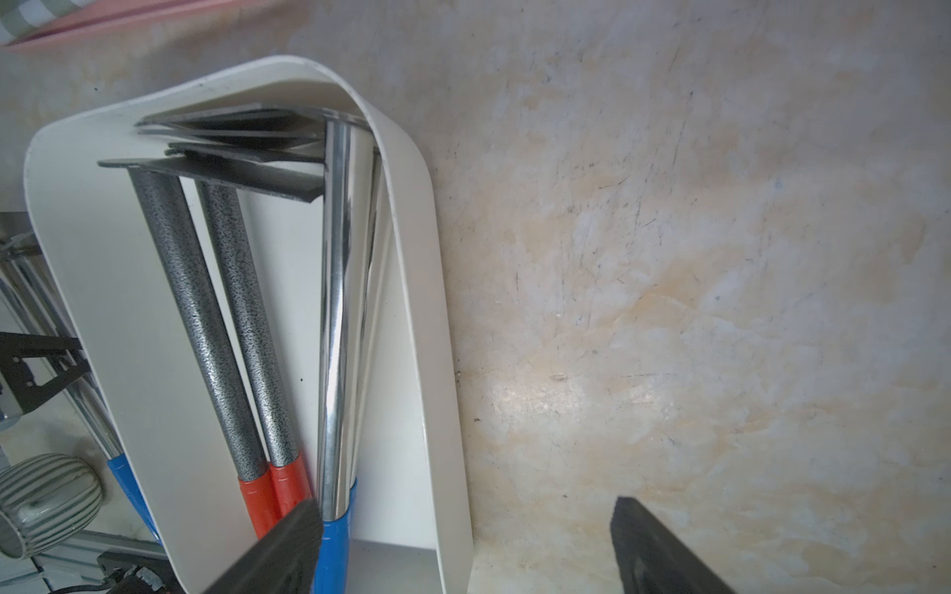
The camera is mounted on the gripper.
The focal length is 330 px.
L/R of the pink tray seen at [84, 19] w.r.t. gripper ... Left
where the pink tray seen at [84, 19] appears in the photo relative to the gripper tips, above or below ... Above
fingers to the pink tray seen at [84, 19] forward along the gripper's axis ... 0.25 metres
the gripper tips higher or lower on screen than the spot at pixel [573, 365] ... Lower
